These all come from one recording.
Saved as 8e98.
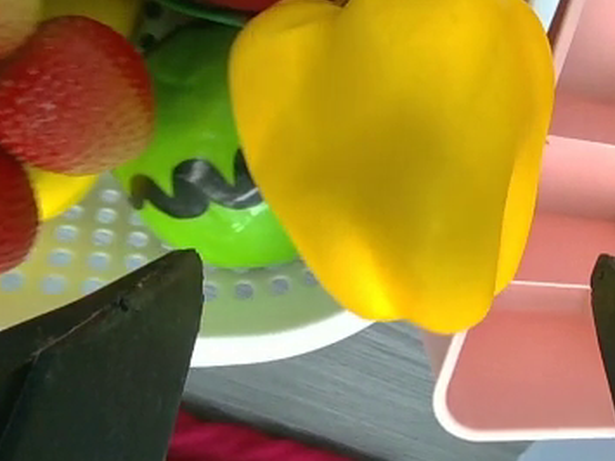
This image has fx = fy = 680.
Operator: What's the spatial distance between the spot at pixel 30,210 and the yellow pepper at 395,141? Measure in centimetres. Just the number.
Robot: 8.9
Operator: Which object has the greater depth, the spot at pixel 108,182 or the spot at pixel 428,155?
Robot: spot at pixel 108,182
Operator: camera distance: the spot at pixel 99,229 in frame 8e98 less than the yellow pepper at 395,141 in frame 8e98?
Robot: No.
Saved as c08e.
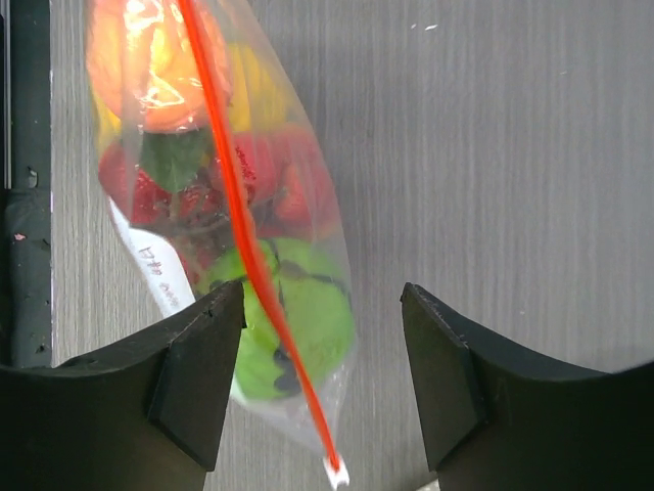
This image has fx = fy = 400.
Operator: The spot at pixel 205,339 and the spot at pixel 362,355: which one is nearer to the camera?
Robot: spot at pixel 205,339
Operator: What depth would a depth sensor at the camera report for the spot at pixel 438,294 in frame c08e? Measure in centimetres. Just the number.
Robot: 38.7
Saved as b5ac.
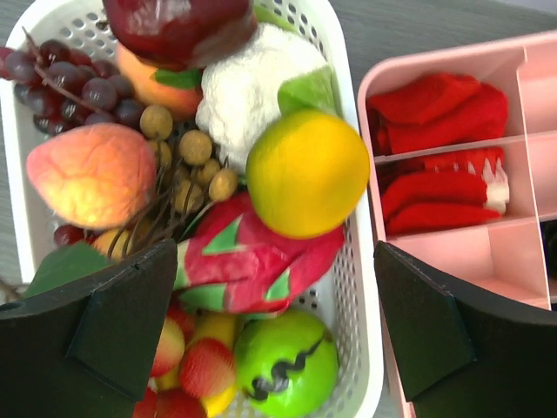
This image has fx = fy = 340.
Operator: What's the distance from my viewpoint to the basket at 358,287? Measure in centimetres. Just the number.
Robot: 23.9
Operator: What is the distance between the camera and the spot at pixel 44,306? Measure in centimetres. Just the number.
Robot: 7.4
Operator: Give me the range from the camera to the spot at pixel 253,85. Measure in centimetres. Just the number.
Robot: 21.8
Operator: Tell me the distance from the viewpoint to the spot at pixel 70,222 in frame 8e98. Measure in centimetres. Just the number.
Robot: 24.1
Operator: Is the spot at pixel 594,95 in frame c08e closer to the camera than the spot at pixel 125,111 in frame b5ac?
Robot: No.
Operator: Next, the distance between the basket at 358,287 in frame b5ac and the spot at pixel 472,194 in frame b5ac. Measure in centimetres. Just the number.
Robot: 10.3
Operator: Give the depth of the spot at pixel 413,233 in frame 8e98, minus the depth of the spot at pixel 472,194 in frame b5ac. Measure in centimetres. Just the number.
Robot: -9.2
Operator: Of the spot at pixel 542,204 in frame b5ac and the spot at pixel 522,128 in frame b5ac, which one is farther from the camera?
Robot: spot at pixel 542,204 in frame b5ac
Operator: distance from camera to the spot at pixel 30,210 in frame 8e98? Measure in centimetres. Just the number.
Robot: 16.8
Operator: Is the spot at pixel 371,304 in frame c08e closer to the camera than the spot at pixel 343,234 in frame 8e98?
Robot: No.
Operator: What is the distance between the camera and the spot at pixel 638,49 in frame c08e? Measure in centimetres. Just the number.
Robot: 41.4
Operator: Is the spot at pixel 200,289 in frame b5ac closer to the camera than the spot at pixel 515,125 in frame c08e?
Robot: Yes.
